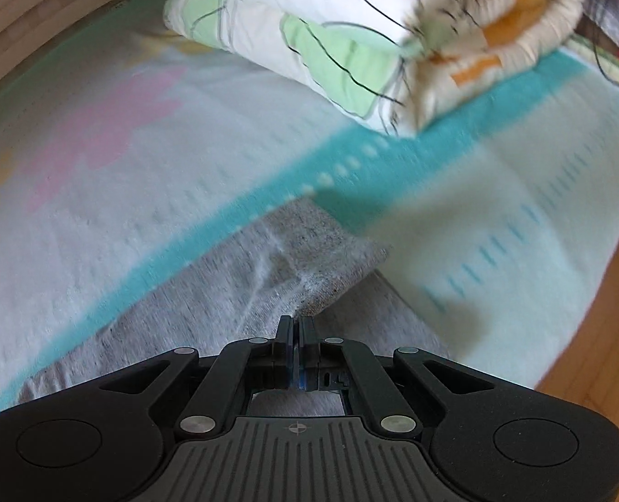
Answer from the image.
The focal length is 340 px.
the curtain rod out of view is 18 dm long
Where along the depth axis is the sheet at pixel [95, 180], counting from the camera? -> ~33.9 cm
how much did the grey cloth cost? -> can't tell from the photo
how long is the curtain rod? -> 18 dm
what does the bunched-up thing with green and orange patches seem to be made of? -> fabric
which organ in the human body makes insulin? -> the pancreas
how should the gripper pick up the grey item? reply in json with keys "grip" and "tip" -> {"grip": "pinch a raised fold gently", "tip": "lift slowly so it doesn't drag the layer underneath"}
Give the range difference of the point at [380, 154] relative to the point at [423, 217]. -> ~4.0 cm
